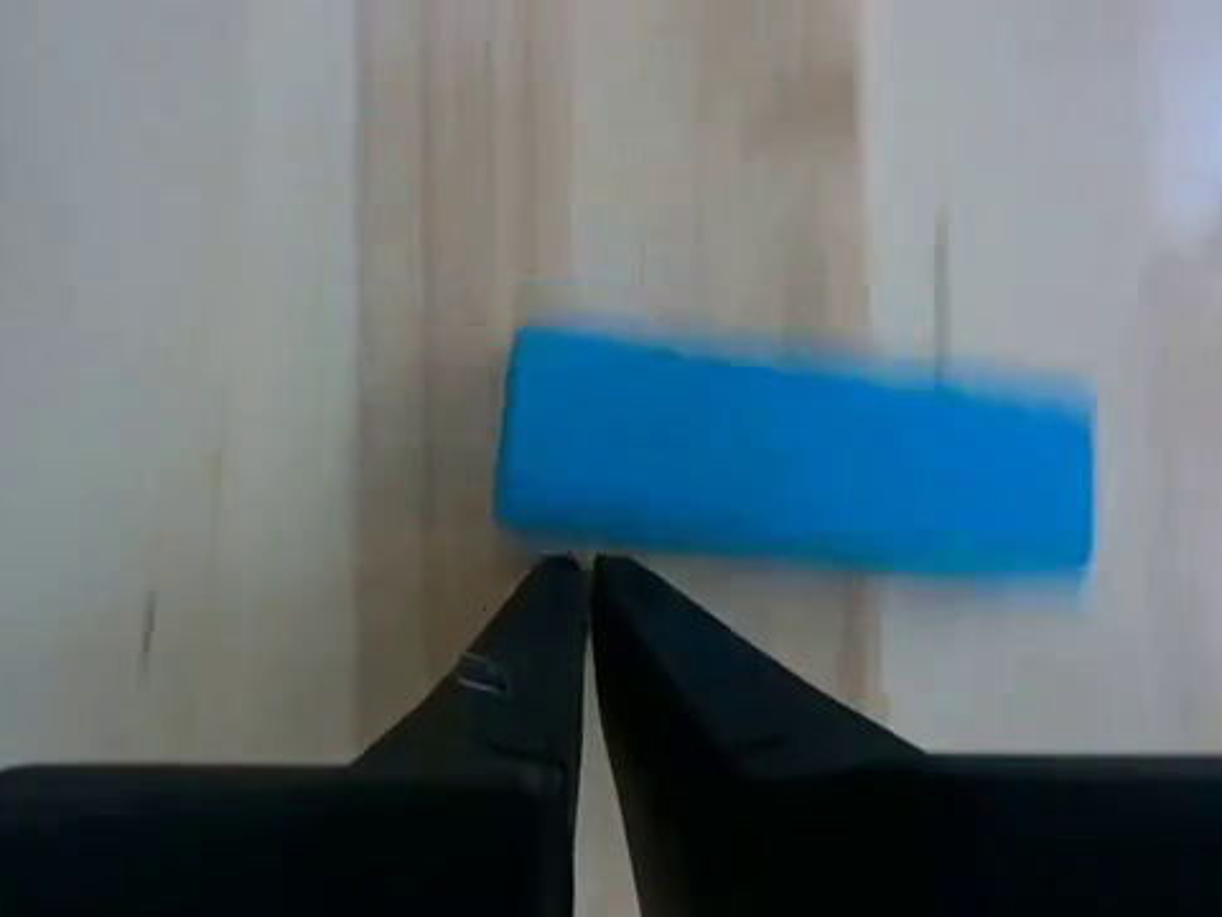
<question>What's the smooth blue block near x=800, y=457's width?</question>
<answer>Close to 0.024 meters.</answer>
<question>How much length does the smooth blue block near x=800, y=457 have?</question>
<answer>About 0.072 meters.</answer>
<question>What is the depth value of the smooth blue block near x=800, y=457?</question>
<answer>I'd say 0.098 meters.</answer>
